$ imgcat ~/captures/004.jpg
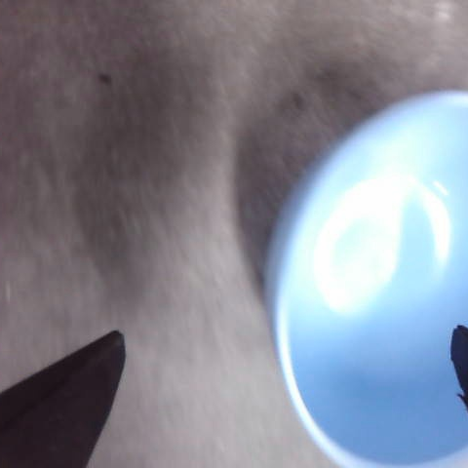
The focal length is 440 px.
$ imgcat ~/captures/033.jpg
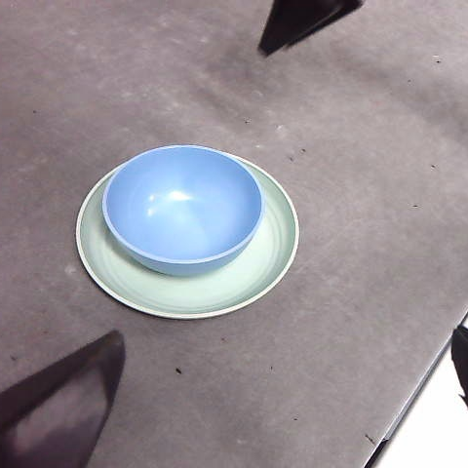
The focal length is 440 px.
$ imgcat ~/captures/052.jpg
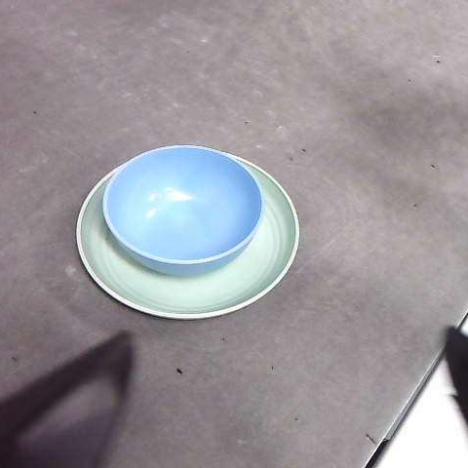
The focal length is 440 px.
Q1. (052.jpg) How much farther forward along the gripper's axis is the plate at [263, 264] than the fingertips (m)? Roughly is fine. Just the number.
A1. 0.28

